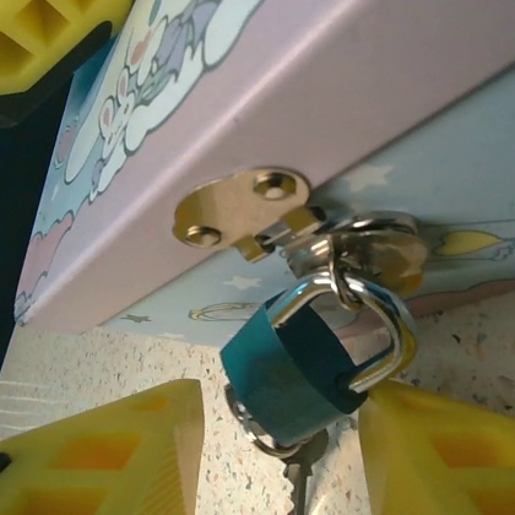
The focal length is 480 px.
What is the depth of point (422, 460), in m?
0.062
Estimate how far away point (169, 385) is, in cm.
8.8
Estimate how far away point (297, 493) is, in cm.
11.7
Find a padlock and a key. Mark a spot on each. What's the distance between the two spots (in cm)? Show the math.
Padlock: pixel (294, 379), depth ≈ 7.7 cm
Key: pixel (298, 471), depth ≈ 11.6 cm
Difference in the image plane ≈ 3.5 cm
Depth difference = 11.6 - 7.7 = 3.9 cm
Distance = sqrt(difference in the image plane^2 + depth difference^2) = sqrt(3.5^2 + 3.9^2) = 5.2 cm
